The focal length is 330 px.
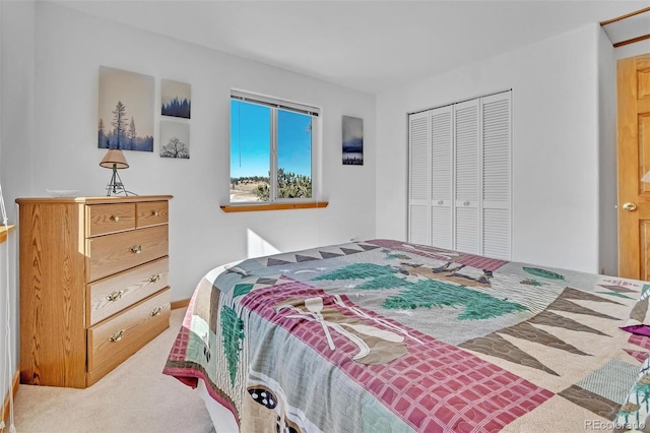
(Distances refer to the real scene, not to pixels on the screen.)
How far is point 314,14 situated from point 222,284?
2.26 m

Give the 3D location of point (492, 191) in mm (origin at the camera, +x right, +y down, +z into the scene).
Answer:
(1798, -268, 3570)

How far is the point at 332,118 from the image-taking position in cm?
432

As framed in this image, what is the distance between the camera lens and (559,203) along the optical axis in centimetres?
304

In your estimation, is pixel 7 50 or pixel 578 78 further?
pixel 578 78

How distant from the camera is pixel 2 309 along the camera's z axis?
1.59 meters

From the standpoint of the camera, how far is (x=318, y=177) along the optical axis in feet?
14.0

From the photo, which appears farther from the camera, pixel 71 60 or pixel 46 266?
pixel 71 60

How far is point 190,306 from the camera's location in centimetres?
161

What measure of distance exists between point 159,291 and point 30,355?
83 cm

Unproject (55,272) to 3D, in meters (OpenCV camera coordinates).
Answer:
(-1.58, 0.33, 1.95)

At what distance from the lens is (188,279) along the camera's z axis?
3160mm

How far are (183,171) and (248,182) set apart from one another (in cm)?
73

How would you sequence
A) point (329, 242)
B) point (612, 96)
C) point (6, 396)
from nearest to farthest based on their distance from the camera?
point (6, 396)
point (612, 96)
point (329, 242)

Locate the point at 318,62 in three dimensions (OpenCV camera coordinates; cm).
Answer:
(-7, -167, 360)

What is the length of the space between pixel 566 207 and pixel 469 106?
1494mm

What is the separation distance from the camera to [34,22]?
2.37 metres

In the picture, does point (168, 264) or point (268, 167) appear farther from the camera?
point (268, 167)

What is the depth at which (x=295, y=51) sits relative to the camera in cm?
331

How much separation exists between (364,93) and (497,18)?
2.11 m

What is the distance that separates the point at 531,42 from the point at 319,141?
242cm

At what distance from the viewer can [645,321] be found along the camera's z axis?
0.93 metres

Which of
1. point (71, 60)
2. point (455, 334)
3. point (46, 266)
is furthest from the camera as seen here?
point (71, 60)
